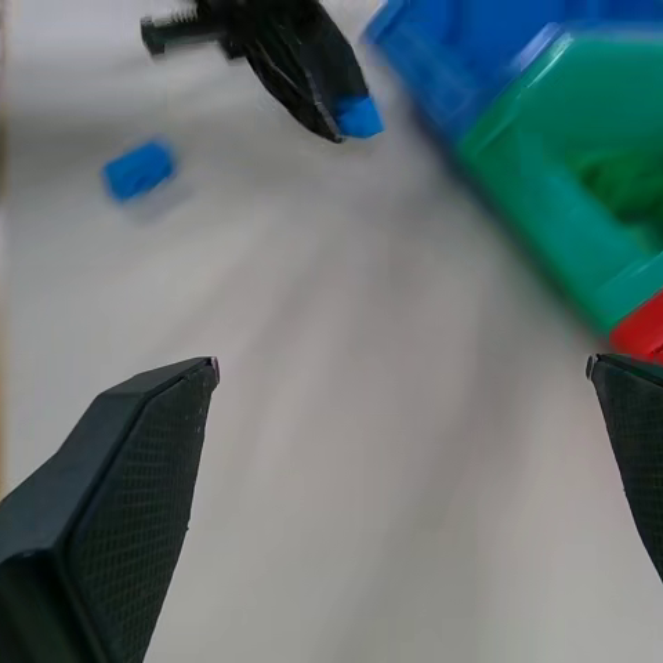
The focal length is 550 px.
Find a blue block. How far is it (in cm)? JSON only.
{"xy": [137, 171], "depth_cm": 23.9}
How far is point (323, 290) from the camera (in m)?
0.23
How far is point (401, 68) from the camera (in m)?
0.30
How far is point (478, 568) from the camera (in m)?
0.16
